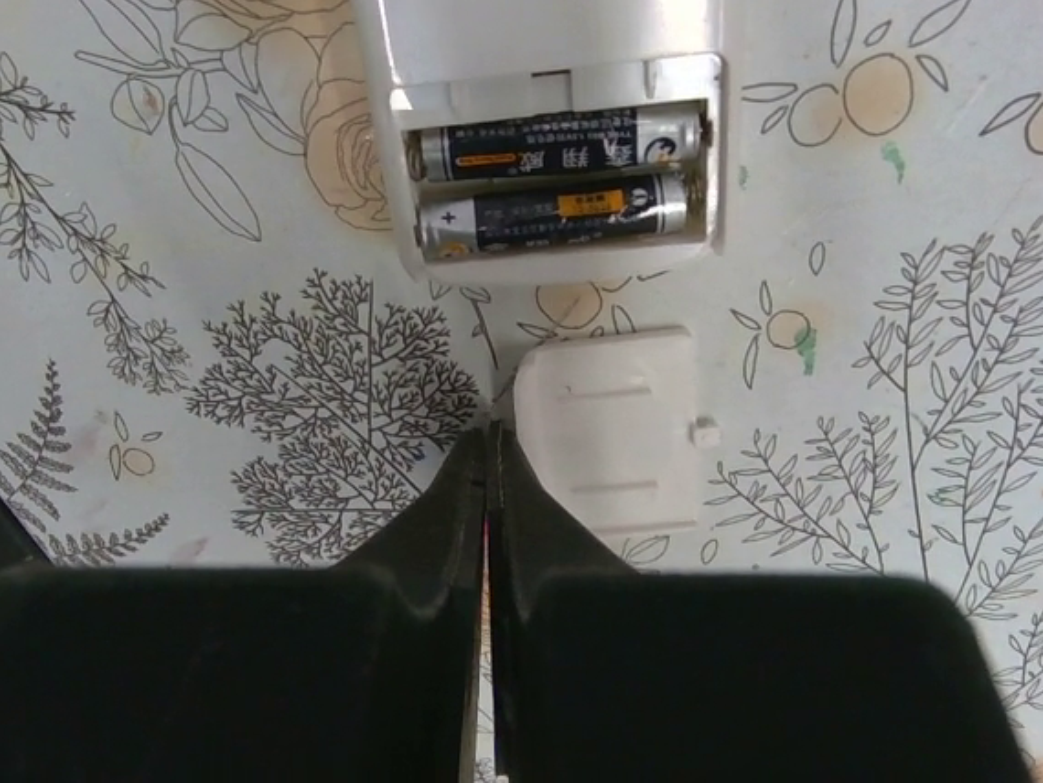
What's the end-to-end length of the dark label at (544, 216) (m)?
Estimated 0.030 metres.
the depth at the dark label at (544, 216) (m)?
Depth: 0.112 metres.
